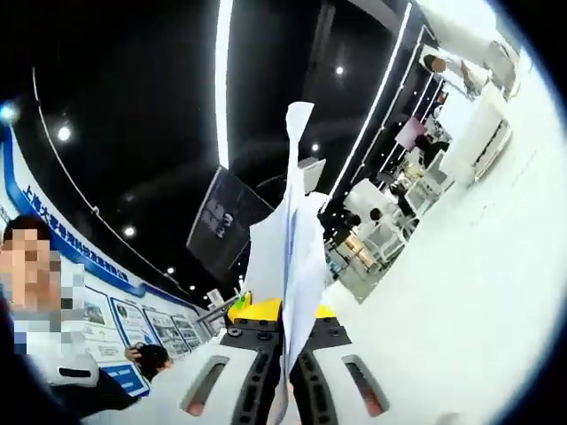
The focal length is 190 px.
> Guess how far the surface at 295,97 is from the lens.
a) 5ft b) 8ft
b)
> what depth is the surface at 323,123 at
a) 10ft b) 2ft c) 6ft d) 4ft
a)
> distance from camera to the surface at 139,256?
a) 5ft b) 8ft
b)
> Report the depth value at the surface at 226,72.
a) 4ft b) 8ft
a)
